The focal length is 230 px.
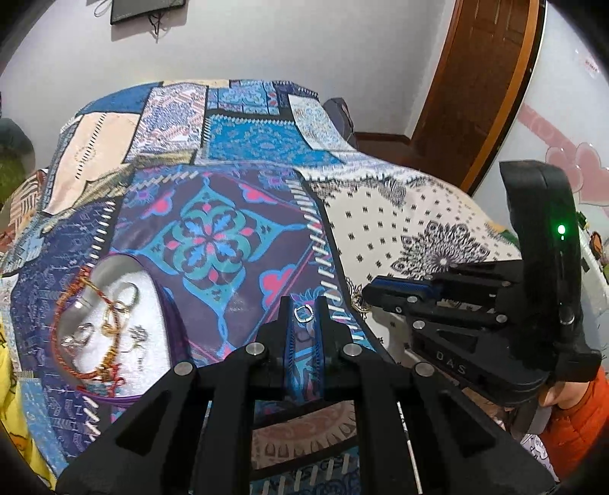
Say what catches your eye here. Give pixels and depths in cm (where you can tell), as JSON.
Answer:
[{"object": "wooden door", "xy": [472, 76]}, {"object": "red-and-gold thread bracelet", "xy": [72, 305]}, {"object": "patchwork bedspread", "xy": [244, 236], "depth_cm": 18.4}, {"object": "small silver ring", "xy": [303, 313]}, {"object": "purple heart-shaped tin", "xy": [114, 328], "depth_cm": 10.1}]

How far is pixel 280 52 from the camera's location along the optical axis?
3.330 ft

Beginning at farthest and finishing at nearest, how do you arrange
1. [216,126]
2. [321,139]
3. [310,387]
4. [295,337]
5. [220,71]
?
[220,71] → [321,139] → [216,126] → [295,337] → [310,387]

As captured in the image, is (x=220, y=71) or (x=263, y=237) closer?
(x=263, y=237)

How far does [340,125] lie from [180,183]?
4.441ft

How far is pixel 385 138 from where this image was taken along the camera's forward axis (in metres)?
1.892

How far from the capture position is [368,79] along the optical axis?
135.8 centimetres

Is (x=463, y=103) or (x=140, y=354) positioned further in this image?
(x=463, y=103)

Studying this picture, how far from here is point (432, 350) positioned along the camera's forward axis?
0.103 m

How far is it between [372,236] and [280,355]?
0.587ft

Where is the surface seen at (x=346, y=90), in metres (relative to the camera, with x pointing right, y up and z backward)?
(0.289, 1.104, -1.386)

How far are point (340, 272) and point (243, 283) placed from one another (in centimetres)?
8.3

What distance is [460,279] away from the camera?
14.6 cm

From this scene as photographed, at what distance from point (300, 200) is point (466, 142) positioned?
1.826 meters

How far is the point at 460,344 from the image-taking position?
98mm

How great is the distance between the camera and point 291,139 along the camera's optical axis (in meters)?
0.492

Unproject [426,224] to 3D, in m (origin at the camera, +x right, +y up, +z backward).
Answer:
(0.141, 0.025, -0.246)

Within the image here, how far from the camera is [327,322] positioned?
100mm
